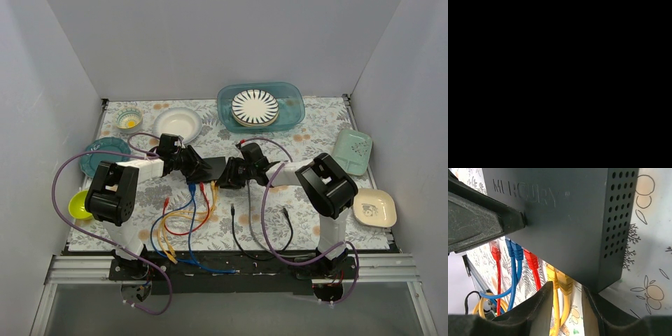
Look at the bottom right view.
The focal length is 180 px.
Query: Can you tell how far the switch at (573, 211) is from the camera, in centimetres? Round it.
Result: Roughly 10cm.
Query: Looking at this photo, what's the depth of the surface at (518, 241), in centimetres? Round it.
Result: It's about 17cm away.
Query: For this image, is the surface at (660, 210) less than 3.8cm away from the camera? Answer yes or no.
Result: No.
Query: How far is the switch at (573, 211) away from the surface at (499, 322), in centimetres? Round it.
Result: Just about 7cm.
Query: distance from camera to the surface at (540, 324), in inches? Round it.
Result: About 3in.
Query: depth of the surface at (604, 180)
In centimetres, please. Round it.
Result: Approximately 8cm.
